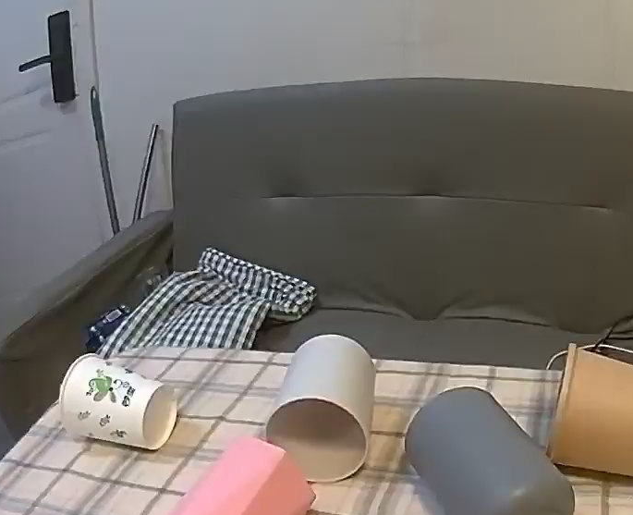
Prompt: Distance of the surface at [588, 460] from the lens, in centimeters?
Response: roughly 32.2cm

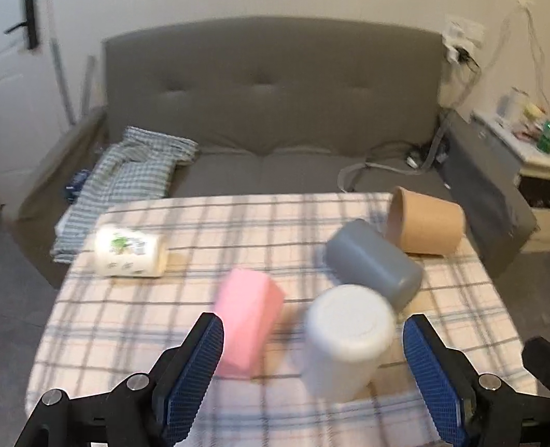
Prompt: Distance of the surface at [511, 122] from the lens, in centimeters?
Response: roughly 93.9cm

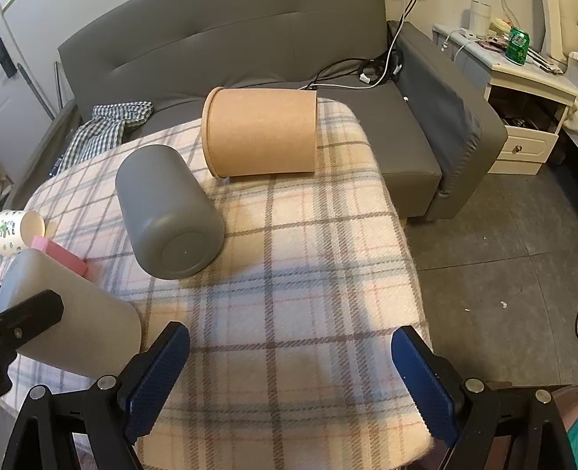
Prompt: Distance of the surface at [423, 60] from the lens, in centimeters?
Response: roughly 52.4cm

